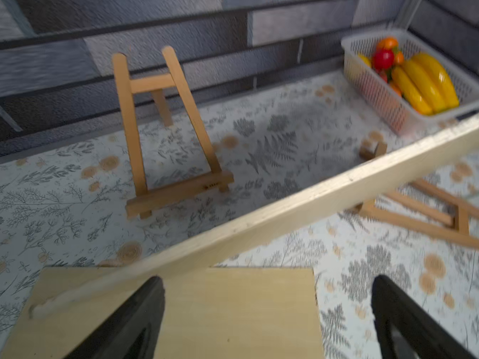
To center on the pale plywood board near [239, 314], the arm must translate left.
To center on the easel near [149, 200], the arm must translate left.
The gripper's remaining advance to be level with the easel near [149, 200] is 276 mm.
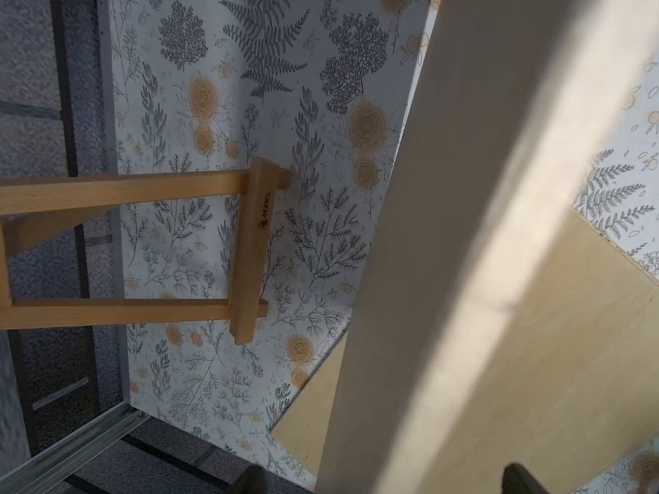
To center on the wooden leg near [255, 212], the arm must translate left.
To center on the pale plywood board near [606, 364], the arm must translate right.
The gripper's remaining advance to be level with the wooden leg near [255, 212] is 264 mm.
